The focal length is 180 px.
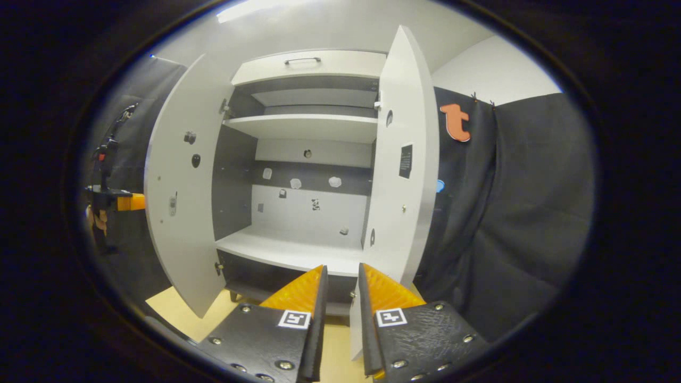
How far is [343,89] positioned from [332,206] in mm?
446

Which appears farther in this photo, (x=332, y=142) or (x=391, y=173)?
(x=332, y=142)

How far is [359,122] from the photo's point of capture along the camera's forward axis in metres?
0.345

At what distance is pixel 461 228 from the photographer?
2.456 feet

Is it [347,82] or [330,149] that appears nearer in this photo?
[347,82]

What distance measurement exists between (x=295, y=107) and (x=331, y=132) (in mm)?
230

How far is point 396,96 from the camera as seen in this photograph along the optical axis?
18.8 centimetres

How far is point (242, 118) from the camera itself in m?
0.339

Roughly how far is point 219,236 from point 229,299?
0.956 feet

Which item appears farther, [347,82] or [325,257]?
[325,257]

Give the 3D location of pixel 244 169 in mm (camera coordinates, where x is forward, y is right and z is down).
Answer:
(523, -340, -103)

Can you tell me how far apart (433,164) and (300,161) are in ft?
1.750

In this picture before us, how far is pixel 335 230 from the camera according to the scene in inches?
25.01

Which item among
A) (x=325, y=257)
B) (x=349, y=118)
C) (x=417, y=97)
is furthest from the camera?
(x=325, y=257)

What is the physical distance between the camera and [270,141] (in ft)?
1.857

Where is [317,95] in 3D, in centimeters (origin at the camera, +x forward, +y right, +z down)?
(43.9, -7.4, -35.3)

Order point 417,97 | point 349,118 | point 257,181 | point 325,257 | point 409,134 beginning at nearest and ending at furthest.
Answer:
1. point 417,97
2. point 409,134
3. point 349,118
4. point 325,257
5. point 257,181

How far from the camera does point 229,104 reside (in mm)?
335

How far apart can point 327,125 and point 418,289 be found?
113.8 cm

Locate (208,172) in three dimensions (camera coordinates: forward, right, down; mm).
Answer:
(349, -353, -72)

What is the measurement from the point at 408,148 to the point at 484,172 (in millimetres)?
859

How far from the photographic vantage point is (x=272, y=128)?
1.387ft

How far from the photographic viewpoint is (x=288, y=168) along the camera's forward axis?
594mm
